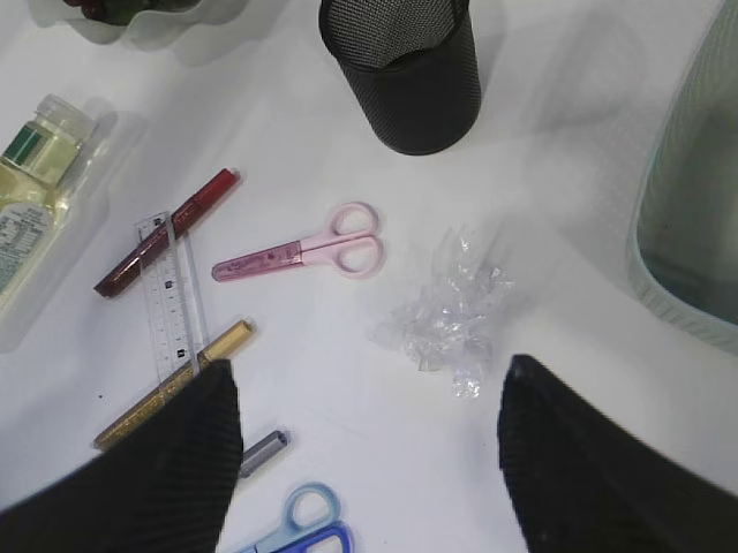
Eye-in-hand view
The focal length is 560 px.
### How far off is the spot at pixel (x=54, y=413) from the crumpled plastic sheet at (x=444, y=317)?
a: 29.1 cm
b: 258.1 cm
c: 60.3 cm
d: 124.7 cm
a: 29.1 cm

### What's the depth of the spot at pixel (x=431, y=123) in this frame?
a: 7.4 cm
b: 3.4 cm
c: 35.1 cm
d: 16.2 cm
c: 35.1 cm

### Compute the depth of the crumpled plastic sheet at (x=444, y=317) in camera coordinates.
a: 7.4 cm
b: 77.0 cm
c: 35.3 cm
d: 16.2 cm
c: 35.3 cm

